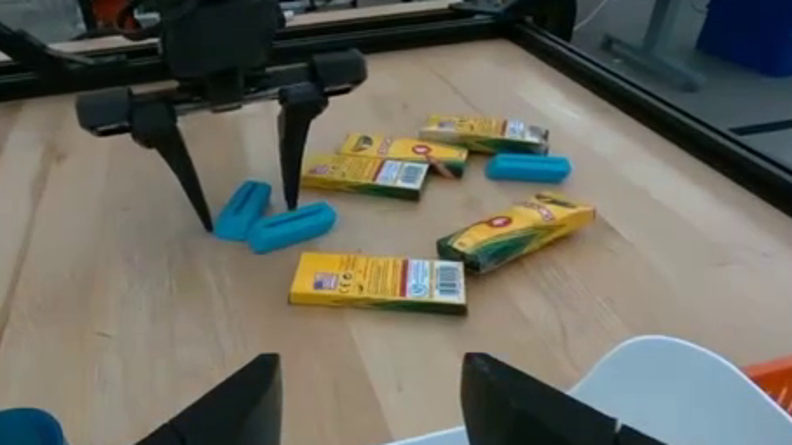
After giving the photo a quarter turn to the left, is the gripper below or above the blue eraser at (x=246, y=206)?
Above.
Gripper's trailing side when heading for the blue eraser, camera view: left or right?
Right.
